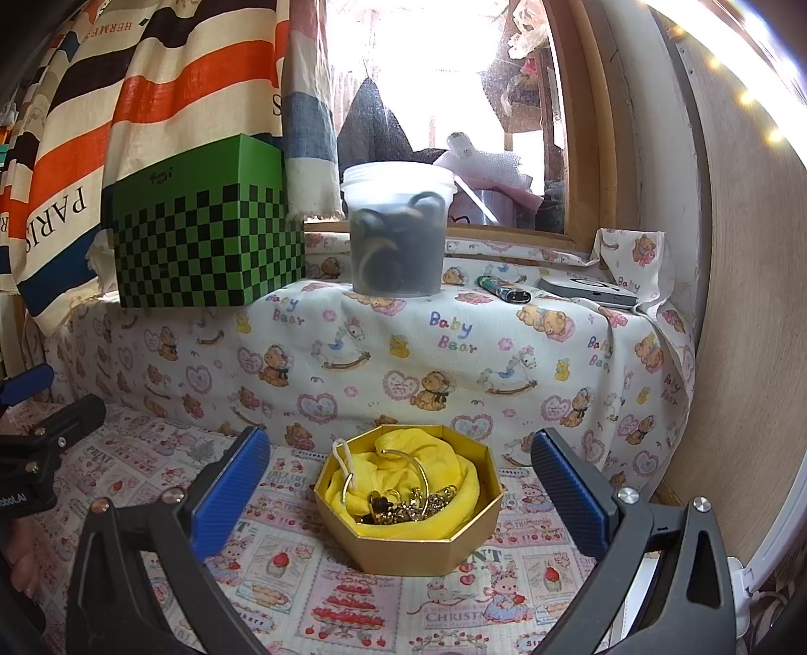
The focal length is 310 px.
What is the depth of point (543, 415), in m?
0.24
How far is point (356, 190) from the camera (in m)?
0.21
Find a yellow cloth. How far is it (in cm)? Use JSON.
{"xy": [379, 471], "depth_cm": 22.5}
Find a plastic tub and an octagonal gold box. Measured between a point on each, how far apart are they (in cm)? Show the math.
Plastic tub: pixel (399, 203), depth ≈ 21.2 cm
Octagonal gold box: pixel (435, 558), depth ≈ 13.9 cm
Offset across the image ≈ 22.3 cm
Depth offset = 21.2 - 13.9 = 7.3 cm
Straight-line distance = √(offset across the image² + depth offset²) = √(22.3² + 7.3²) = 23.5 cm
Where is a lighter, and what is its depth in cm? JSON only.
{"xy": [508, 292], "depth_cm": 23.1}
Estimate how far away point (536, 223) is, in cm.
40.7
